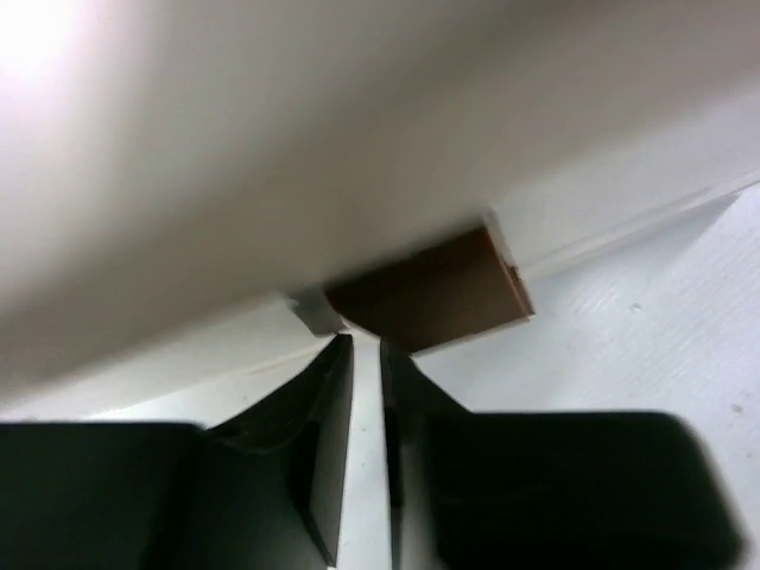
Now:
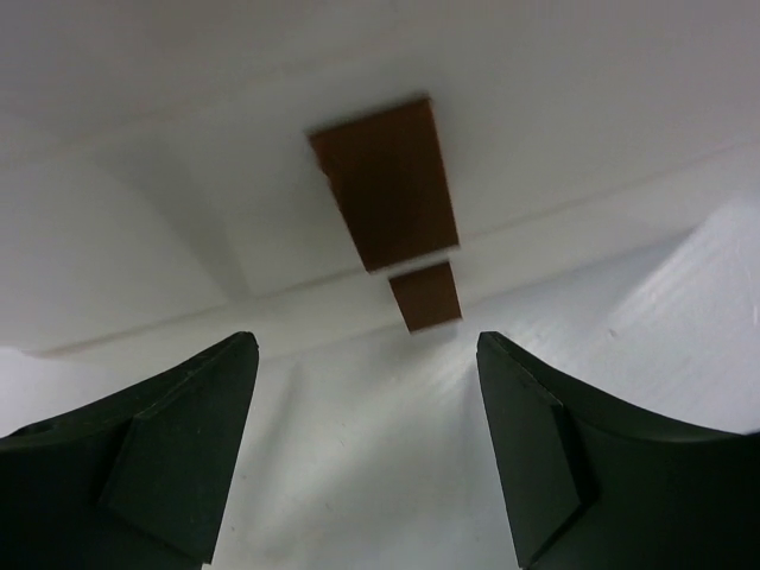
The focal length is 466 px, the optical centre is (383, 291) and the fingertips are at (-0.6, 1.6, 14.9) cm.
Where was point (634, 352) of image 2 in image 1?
[656, 320]
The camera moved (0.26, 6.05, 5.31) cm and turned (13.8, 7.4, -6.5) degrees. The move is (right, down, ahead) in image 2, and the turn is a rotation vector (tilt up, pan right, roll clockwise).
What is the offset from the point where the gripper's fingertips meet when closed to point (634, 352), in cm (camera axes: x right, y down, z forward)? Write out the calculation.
In image 1: (656, 320)
Lens distortion: small
Corrected for the turn = (656, 320) rotated by (-13.8, -7.4, 6.5) degrees = (581, 459)
Disparity in y = 459 − 352 = 107 px
Pixels from centre = 459 − 291 = 168 px
Depth = (focal length × move down − pixels from centre × move ahead) ÷ disparity = (466 × 6.05 − 168 × 5.31) ÷ 107 = (2819.3 − 892.08) ÷ 107 = 1927.22 ÷ 107 = 18.0 cm
Right of the camera = (x − centre x) × depth ÷ focal length = (634 − 383) × 18.0 ÷ 466 = 9.7 cm
Down from the camera = (y − centre y) × depth ÷ focal length = (352 − 291) × 18.0 ÷ 466 = 2.4 cm
Offset = (right, down, depth) − fingertips = (9.7, 2.4, 18.0) − (-0.6, 1.6, 14.9) = (10.3, 0.8, 3.1) cm
Would the fingertips close on that exact spot? no
